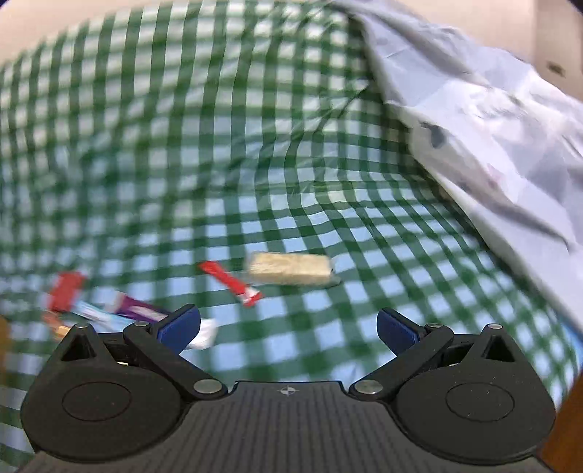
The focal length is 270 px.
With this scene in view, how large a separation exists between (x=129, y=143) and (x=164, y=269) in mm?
234

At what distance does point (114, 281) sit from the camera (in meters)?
0.337

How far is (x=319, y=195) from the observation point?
0.521 metres

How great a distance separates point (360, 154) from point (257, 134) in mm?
232

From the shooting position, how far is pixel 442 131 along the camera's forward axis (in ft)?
1.450

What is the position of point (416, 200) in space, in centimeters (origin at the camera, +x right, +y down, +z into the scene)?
(28.2, -9.4, 55.0)

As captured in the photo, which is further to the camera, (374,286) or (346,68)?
(346,68)

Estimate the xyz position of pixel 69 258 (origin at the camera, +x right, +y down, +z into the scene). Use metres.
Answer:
(-0.371, 0.027, 0.354)

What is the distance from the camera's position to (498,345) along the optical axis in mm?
68

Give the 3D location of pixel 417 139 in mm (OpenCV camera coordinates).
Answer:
(274, -222, 506)

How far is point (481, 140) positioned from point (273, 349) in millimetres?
579

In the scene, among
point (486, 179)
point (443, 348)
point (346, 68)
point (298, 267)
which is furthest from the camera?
point (346, 68)

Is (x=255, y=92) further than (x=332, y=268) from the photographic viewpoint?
Yes

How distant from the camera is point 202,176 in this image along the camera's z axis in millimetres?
449

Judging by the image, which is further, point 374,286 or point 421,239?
point 421,239

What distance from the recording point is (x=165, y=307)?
1.033 ft

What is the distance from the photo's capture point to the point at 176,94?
1.322 ft

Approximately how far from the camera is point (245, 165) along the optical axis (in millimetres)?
477

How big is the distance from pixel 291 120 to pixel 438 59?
409 mm

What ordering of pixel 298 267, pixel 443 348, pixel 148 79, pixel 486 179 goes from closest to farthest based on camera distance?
pixel 443 348, pixel 298 267, pixel 148 79, pixel 486 179

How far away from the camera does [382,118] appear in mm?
561

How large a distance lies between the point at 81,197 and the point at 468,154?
730mm

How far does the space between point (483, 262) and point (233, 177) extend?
1.581ft
